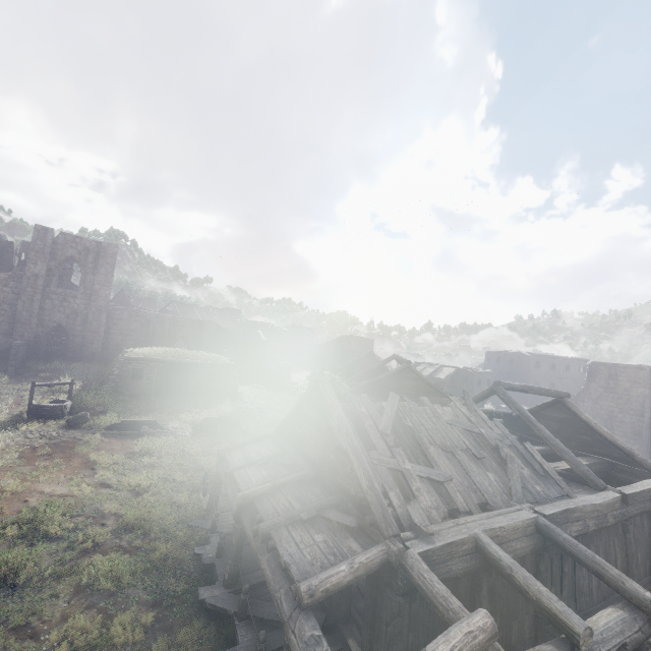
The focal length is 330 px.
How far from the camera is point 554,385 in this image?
45.5 m

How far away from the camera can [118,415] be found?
2086cm

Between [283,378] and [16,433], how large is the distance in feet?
85.0

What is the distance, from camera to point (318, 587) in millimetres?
6469

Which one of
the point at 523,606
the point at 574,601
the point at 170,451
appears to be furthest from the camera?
the point at 170,451

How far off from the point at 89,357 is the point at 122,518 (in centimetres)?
2210

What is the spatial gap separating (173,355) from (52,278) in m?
12.7

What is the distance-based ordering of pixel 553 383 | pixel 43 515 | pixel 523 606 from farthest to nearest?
pixel 553 383 → pixel 43 515 → pixel 523 606

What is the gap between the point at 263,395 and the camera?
110 ft

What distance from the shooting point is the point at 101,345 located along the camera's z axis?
29578mm

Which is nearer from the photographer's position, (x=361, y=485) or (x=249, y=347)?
(x=361, y=485)

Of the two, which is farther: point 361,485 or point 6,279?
point 6,279

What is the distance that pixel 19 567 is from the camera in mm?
8969

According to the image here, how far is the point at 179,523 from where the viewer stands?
12875mm

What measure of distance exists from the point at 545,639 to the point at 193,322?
33.6 meters

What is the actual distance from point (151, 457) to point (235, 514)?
992 cm

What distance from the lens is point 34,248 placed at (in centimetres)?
2688

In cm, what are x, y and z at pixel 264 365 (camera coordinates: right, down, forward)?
(-860, 571, 4625)

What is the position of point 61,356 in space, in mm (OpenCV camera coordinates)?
(-23099, 2715, 28484)

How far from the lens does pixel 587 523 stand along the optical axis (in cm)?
992

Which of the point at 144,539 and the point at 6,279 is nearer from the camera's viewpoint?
the point at 144,539

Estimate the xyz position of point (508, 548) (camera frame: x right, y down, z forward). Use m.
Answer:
(4.64, 5.67, 8.27)

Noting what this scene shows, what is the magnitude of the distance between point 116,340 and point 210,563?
26113 millimetres
